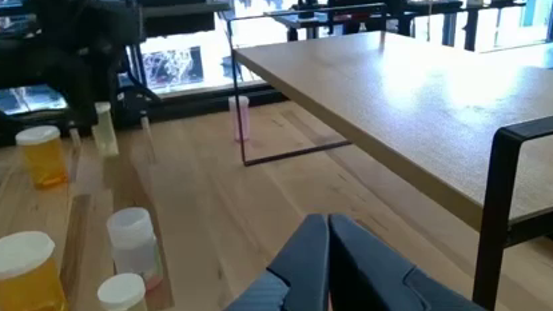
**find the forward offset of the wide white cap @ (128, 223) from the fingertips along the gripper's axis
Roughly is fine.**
about 19 cm

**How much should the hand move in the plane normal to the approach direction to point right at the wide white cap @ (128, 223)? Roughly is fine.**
13 cm left, 11 cm down

